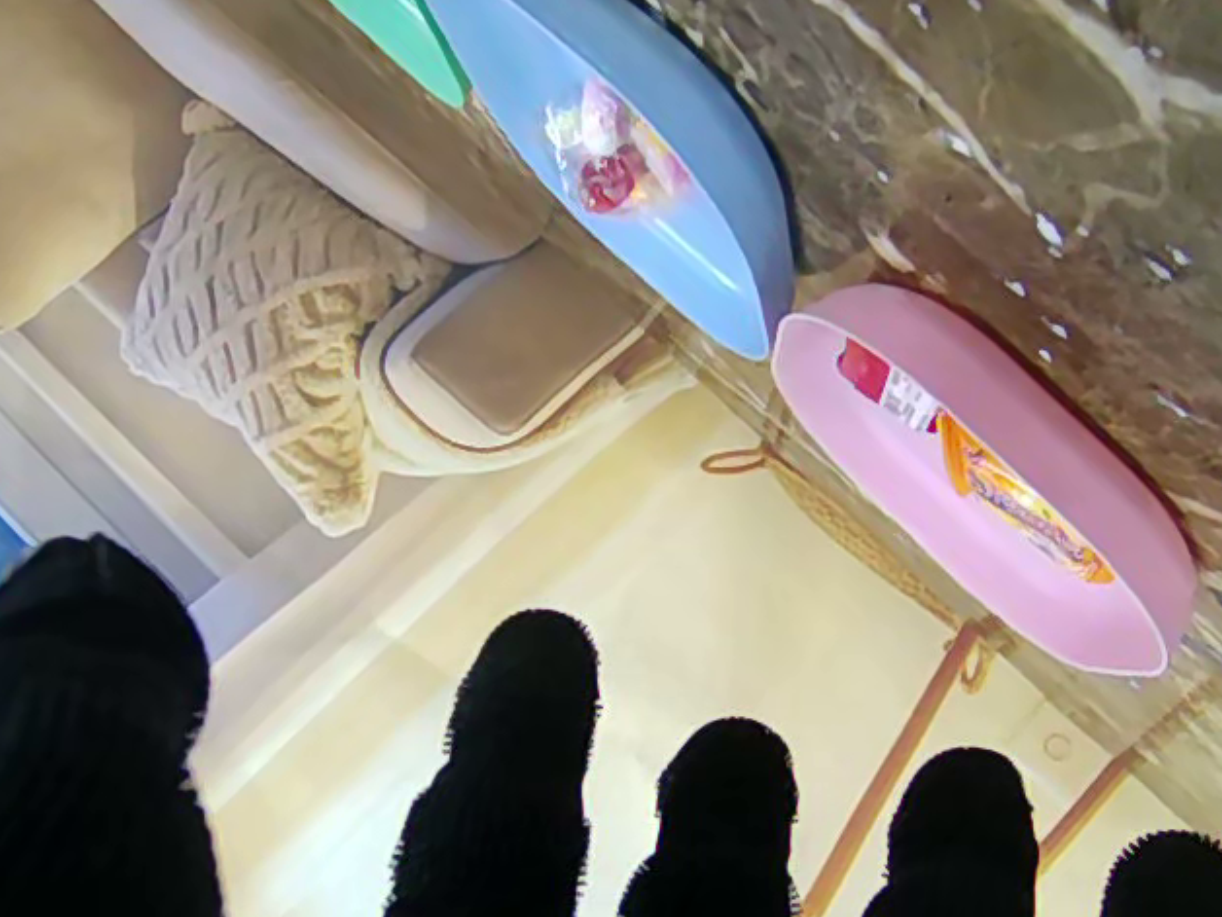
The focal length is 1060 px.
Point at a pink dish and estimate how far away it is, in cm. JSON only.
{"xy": [1104, 625], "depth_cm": 30.1}
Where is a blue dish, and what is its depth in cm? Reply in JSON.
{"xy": [543, 28], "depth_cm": 24.8}
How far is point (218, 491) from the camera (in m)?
0.591
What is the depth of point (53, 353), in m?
0.612
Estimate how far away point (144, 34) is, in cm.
65.0
